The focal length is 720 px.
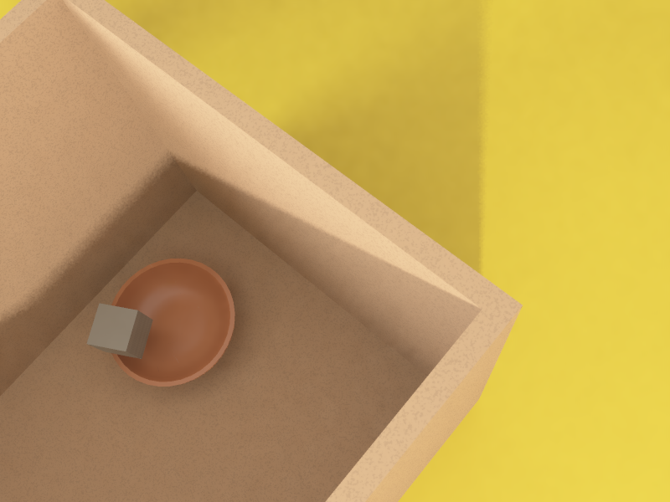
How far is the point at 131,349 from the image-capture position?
449 millimetres

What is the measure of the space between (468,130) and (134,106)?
9.43 inches

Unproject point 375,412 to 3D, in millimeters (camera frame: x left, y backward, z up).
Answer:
(-26, -460, -104)

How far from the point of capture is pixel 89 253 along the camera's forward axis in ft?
1.554

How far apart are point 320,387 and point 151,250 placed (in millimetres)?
160

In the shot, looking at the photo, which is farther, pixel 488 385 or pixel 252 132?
pixel 488 385

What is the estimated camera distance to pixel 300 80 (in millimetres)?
557

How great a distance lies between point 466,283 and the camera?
0.259 meters

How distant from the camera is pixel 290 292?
1.625 feet

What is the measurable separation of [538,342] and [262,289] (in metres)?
0.188

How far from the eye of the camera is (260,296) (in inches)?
19.56

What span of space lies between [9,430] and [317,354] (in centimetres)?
21.5

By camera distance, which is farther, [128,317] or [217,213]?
[217,213]

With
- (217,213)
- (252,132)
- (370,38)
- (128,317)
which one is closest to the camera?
(252,132)

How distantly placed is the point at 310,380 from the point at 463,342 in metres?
0.235

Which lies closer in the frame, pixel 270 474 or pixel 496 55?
pixel 270 474

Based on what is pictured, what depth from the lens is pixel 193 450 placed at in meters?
0.466

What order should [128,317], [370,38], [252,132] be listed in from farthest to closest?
1. [370,38]
2. [128,317]
3. [252,132]

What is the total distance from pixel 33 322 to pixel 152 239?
0.325 ft

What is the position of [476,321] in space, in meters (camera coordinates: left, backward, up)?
(-0.050, -0.254, -0.025)

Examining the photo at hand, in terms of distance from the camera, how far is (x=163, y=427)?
0.473 m

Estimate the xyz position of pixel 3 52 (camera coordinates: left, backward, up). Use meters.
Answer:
(0.151, -0.327, 0.091)

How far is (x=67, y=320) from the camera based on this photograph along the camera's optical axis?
1.648 feet
